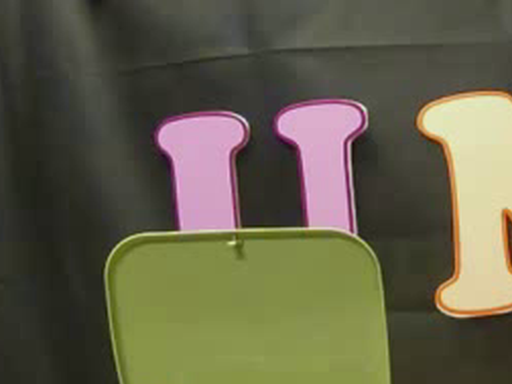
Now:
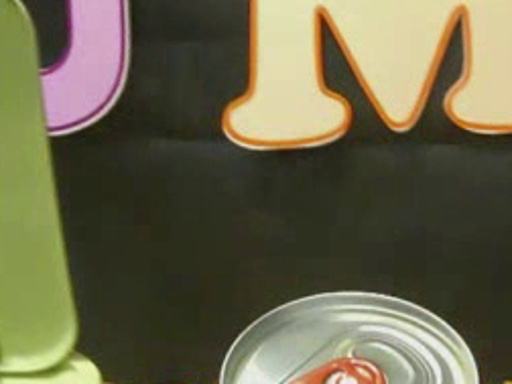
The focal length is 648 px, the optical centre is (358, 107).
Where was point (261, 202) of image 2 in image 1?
[466, 355]
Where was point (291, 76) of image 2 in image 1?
[486, 262]
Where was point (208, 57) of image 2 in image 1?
[419, 250]
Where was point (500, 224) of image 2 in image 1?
out of view
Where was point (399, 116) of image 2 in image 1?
out of view
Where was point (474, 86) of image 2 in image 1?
out of view
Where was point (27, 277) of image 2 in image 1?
out of view
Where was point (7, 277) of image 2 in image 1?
out of view
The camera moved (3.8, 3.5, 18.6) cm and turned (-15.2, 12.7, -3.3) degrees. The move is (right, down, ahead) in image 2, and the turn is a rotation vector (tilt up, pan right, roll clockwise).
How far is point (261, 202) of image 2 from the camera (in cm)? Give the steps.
In image 1: (466, 355)
Lens distortion: too large to triangulate
Estimated depth ≈ 60.7 cm
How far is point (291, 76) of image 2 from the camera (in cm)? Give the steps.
In image 1: (486, 262)
Lens distortion: too large to triangulate
Estimated depth ≈ 58.9 cm
